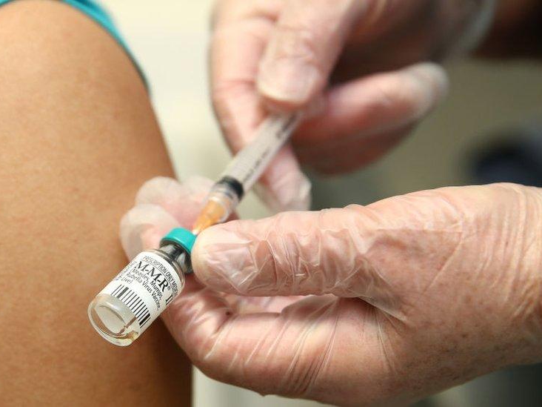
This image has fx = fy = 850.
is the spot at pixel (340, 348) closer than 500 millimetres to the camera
Yes.

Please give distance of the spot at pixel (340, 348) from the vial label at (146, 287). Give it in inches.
Looks like 2.3 inches.

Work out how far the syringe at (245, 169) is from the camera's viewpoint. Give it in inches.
Estimated at 11.2 inches.

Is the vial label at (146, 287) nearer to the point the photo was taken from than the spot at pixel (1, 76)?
Yes.

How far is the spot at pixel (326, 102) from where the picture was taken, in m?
Its depth is about 0.334 metres.

